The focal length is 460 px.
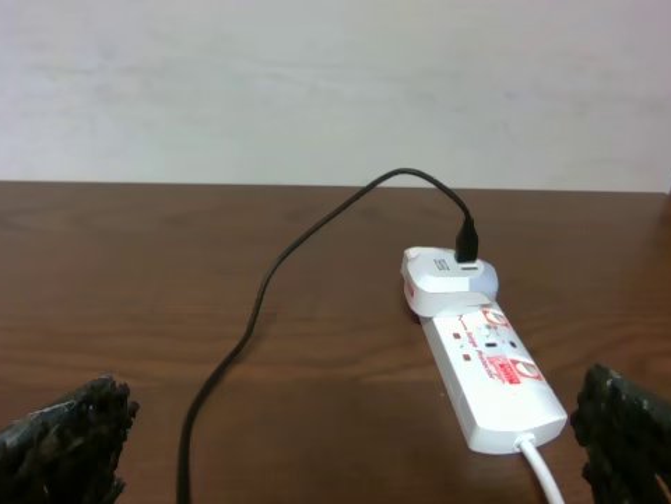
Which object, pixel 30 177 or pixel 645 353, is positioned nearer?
pixel 645 353

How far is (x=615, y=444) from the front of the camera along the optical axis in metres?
0.081

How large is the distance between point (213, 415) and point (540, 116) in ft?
1.790

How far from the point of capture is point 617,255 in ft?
1.632

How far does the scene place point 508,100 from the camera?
0.583m

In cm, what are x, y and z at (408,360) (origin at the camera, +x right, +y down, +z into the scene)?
(5.5, 8.1, 34.1)

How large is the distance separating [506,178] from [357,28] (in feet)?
0.956

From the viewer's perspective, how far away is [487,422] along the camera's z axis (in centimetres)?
26.8

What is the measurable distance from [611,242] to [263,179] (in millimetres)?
436

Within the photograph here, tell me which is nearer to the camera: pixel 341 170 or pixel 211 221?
pixel 211 221

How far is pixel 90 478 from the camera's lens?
3.23 inches

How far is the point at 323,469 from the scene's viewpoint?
0.863 feet

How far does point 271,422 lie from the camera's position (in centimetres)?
28.9

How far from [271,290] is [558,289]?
273mm

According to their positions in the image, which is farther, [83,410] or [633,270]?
[633,270]

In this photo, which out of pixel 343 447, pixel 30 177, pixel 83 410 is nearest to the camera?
pixel 83 410

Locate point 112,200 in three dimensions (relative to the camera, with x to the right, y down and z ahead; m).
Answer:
(-0.271, -0.062, 0.552)

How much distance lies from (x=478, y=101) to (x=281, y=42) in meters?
0.258

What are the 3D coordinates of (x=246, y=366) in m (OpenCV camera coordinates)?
(-0.064, 0.083, 0.330)

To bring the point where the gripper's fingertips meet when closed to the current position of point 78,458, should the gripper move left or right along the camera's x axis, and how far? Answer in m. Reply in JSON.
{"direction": "left", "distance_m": 0.045}

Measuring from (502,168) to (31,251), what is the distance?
0.577 meters

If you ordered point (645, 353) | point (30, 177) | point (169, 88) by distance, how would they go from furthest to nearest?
1. point (30, 177)
2. point (169, 88)
3. point (645, 353)

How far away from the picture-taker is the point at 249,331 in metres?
0.355

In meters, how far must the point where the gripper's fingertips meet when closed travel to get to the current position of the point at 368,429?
0.209

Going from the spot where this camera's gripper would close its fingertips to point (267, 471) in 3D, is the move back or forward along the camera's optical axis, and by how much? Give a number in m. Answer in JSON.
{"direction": "forward", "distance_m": 0.166}

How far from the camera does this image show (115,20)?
0.497 metres

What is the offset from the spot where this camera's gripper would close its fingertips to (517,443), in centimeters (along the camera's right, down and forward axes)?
(10.8, 7.9, 17.3)
